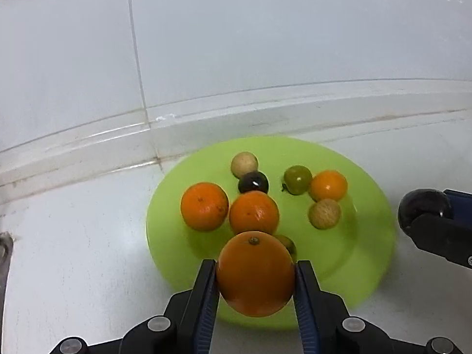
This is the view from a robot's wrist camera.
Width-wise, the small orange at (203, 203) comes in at 1.5 inches.
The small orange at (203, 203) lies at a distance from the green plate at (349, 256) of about 4.9 inches.
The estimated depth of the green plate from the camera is 9.0 inches.
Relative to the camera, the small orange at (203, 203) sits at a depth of 9.2 inches.
